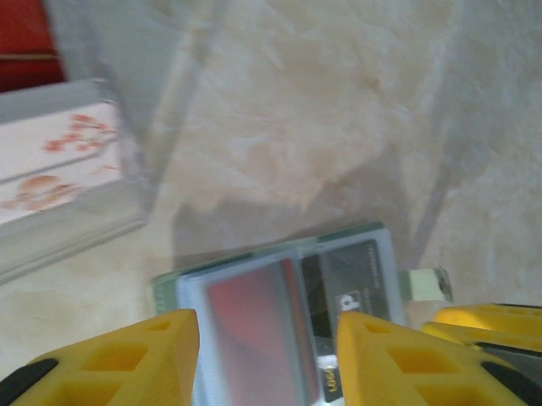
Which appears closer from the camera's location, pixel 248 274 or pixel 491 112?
pixel 248 274

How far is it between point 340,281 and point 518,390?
0.141 metres

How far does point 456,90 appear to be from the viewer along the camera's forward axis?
11.77 inches

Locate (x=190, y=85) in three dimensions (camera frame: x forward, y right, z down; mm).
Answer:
(178, -40, -64)

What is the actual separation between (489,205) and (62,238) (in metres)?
0.342

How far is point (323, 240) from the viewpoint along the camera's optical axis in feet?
0.649

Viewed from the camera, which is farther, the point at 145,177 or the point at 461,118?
the point at 461,118

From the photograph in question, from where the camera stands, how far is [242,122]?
19.1cm

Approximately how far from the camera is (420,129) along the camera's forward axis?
0.269 metres

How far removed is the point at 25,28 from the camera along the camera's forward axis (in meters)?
0.097

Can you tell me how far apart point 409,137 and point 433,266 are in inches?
4.09

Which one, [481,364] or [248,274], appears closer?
[481,364]

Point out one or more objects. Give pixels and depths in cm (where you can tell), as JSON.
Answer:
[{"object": "clear hard plastic tray", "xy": [93, 203]}, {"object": "card holder", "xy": [284, 292], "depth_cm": 17.9}]

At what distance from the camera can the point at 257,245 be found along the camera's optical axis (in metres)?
0.189

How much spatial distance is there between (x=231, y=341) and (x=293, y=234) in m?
0.071

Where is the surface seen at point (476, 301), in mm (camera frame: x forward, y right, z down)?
(285, 183, 83)

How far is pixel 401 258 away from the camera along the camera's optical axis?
0.804ft

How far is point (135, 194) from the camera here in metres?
0.160
